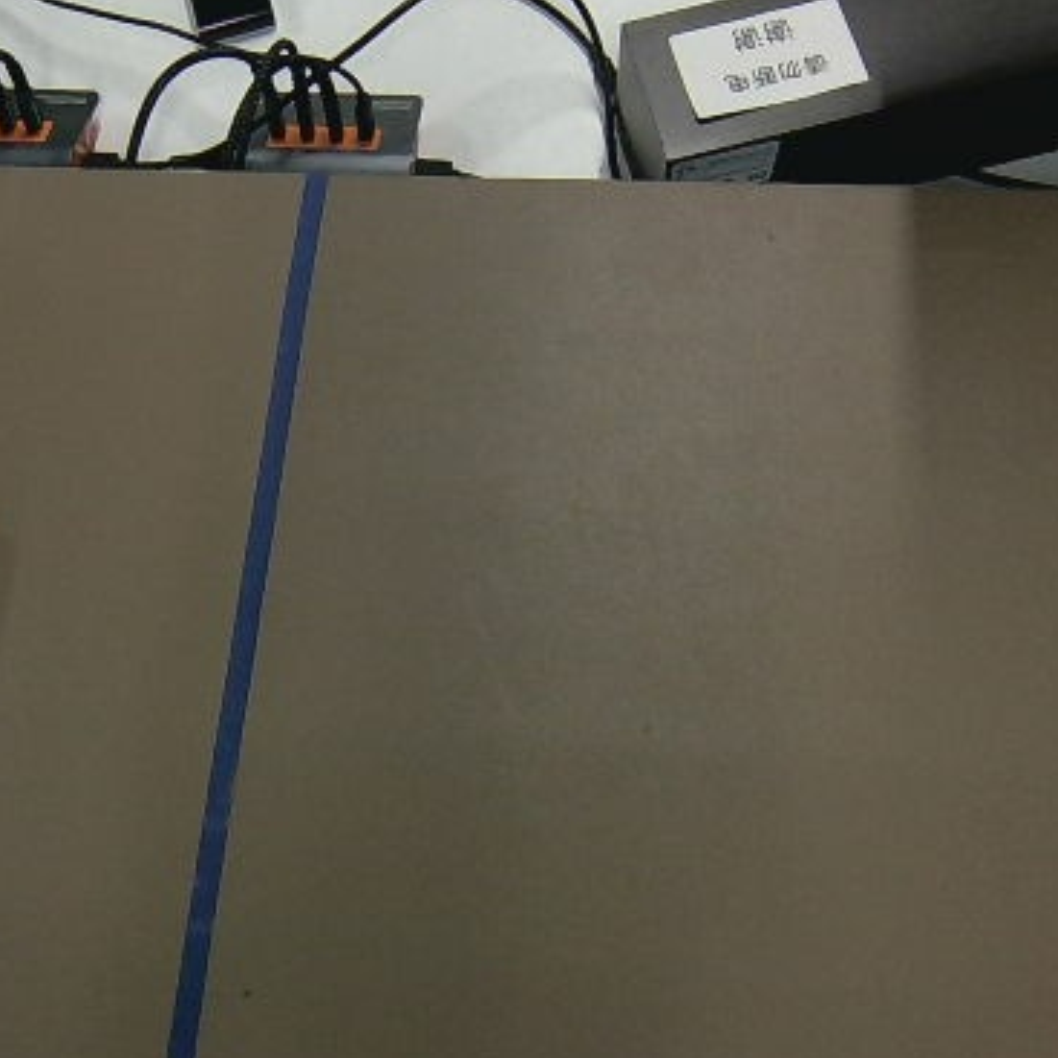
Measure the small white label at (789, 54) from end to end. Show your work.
Real size ≈ 7.7 cm
Edges: (685, 80), (850, 39)
Size in pixels = sqrt((850 - 685)^2 + (80 - 39)^2) = 170 px
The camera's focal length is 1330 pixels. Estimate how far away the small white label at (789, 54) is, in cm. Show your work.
Distance = focal length * real size / size in pixels = 1330 * 7.7 / 170 = 60.2 cm
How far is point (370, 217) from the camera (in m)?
0.567
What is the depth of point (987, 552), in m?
0.497
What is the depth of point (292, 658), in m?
0.512
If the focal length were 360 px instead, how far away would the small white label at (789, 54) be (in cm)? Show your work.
Distance = focal length * real size / size in pixels = 360 * 7.7 / 170 = 16.3 cm
